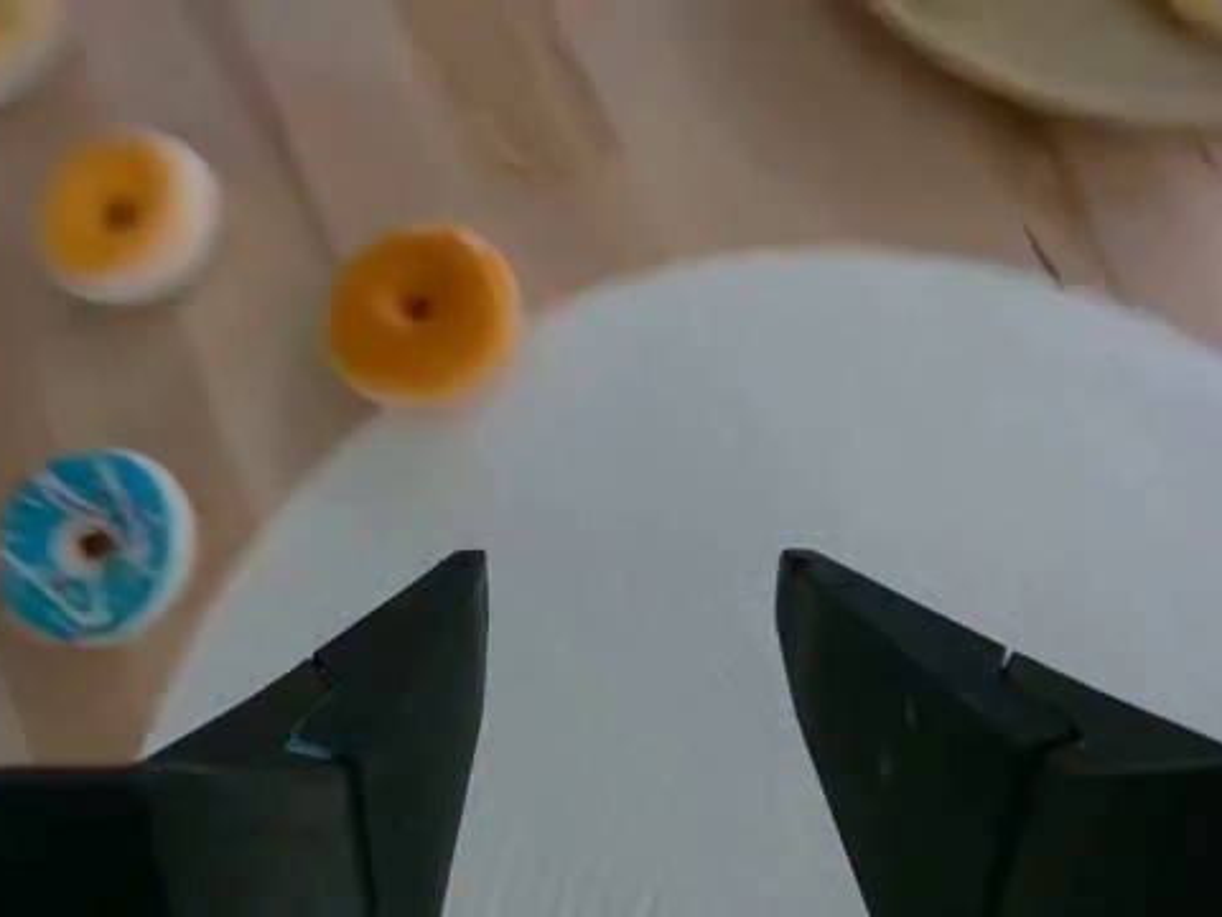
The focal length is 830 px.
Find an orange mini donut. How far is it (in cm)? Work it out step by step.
Position in the image: (426, 296)
Edge pixels: (332, 315), (518, 315)
Apparent size = 518 - 332 = 186 px
Real size: about 4.7 cm
Distance from the camera = focal length * real size / apparent size = 830 * 4.7 / 186 = 21.0 cm
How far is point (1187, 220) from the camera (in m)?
0.223
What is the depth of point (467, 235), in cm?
21.3
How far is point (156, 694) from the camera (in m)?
0.210
